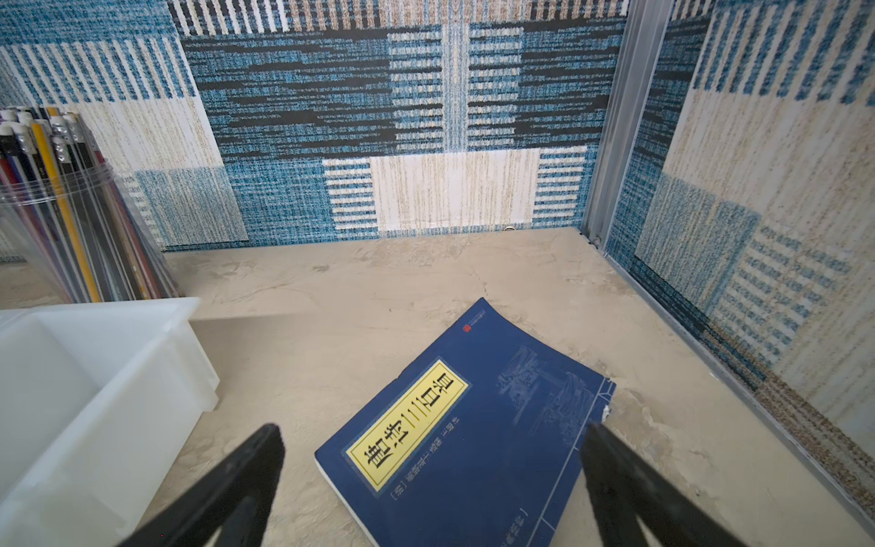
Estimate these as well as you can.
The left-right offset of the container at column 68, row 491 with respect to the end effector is 16.0 cm left.
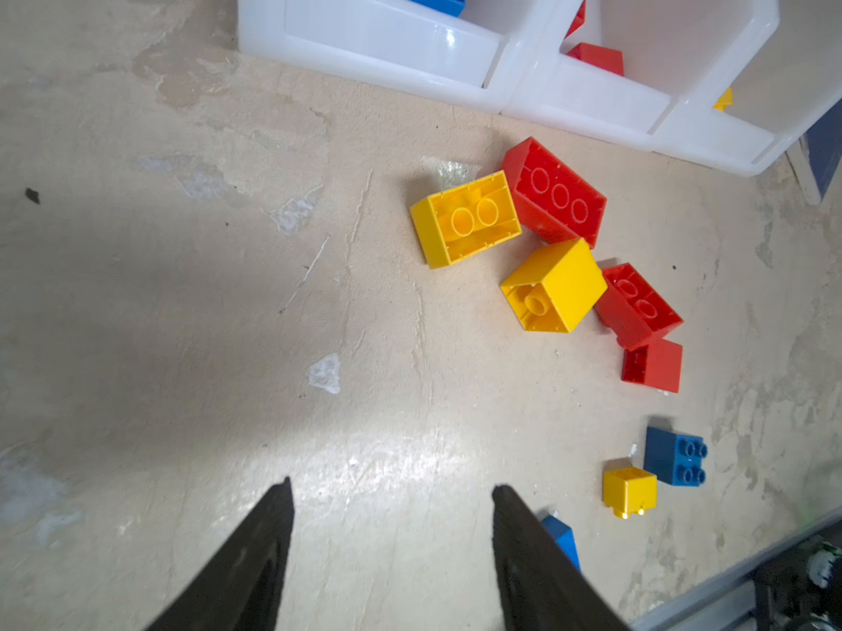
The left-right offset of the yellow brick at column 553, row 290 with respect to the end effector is 8.3 cm right.
